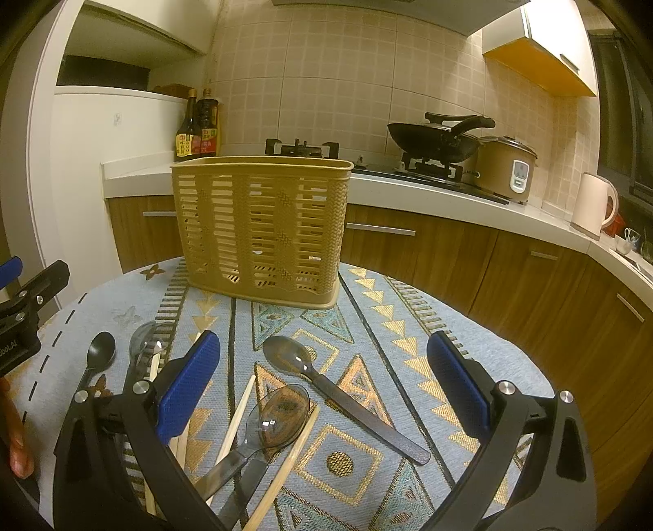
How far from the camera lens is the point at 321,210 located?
0.211m

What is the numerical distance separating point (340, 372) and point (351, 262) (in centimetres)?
34.2

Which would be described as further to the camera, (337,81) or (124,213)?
(337,81)

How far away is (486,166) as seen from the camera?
2.488 feet

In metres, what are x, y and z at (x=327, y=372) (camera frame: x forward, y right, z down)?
(0.192, 0.001, 0.086)

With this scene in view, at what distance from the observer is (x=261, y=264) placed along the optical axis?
24.1 centimetres

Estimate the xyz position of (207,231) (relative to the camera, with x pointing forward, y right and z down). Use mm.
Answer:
(232, -121, -35)

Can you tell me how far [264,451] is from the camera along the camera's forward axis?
0.126 metres

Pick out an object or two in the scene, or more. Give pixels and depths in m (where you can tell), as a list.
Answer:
- dark-handled spoon (343, 396): 0.170 m
- basket (261, 228): 0.222 m
- clear spoon (282, 416)

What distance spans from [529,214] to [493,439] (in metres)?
0.645

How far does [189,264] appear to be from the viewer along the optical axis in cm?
26.0

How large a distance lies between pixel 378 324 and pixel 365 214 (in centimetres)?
27.0

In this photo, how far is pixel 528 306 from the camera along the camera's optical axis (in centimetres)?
57.9

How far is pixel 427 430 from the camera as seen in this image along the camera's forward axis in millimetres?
144

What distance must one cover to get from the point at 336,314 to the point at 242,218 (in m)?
0.133

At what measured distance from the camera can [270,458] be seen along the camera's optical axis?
0.403 feet

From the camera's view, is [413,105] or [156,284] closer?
[156,284]

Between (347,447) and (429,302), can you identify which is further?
(429,302)
